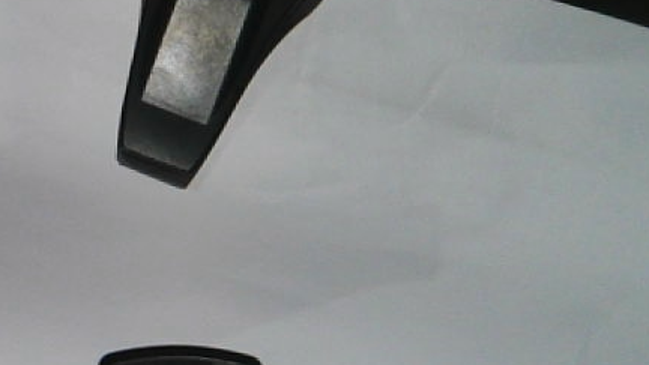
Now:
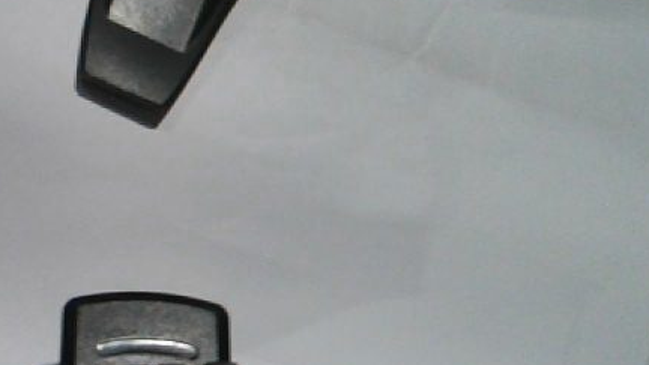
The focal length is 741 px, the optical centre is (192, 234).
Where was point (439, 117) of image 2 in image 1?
[444, 165]
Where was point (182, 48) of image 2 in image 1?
[205, 121]
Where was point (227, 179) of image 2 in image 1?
[250, 231]
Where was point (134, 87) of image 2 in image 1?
[165, 157]
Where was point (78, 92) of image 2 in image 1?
[120, 162]
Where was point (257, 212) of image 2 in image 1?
[278, 259]
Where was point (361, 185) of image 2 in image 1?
[372, 230]
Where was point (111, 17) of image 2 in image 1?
[145, 99]
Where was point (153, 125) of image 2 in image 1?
[183, 186]
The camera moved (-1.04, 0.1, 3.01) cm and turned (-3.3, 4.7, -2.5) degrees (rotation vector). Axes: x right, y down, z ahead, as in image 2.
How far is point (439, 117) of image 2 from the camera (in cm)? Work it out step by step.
Same point in image 1: (444, 165)
Lens distortion: small
With the camera's turn undone = (444, 165) rotated by (3.3, -4.7, 2.5) degrees = (383, 133)
Shift in x = 383 − 439 = -56 px
Pixels from centre = 383 − 192 = 191 px
Depth = (focal length × move right − pixels from centre × move ahead) ÷ shift = (741 × (-1.04) − 191 × 3.01) ÷ (-56) = (-770.64 − 574.91) ÷ (-56) = -1345.55 ÷ (-56) = 24.0 cm
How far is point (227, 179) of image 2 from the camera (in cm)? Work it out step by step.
Same point in image 1: (250, 231)
Lens distortion: small
With the camera's turn undone = (250, 231) rotated by (3.3, -4.7, 2.5) degrees = (190, 190)
Shift in x = 190 − 227 = -37 px
Pixels from centre = 190 − 192 = -2 px
Depth = (focal length × move right − pixels from centre × move ahead) ÷ shift = (741 × (-1.04) − (-2) × 3.01) ÷ (-37) = (-770.64 − (-6.02)) ÷ (-37) = -764.62 ÷ (-37) = 20.7 cm
